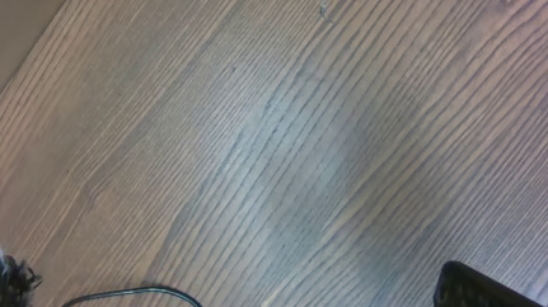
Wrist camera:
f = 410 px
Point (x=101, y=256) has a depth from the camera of 0.43 metres.
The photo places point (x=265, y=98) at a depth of 0.41 metres.
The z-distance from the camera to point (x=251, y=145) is 0.41 metres.
